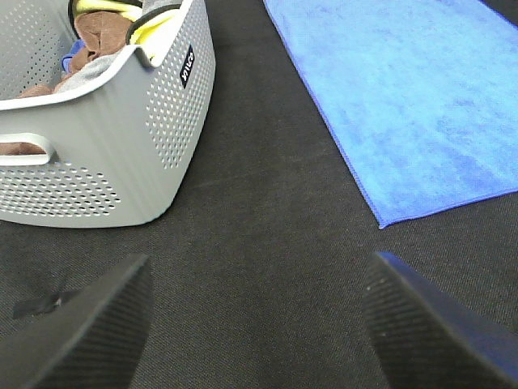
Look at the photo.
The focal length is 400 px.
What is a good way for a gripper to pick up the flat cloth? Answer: Pinch a corner and lift gently.
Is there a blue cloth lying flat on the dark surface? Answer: Yes, there is.
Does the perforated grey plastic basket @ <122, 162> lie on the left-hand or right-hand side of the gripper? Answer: left
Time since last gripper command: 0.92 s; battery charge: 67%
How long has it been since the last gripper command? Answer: 0.92 s
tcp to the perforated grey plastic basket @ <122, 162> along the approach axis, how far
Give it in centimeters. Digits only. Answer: 24.8
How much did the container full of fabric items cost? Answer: The photo can't tell us what it cost.
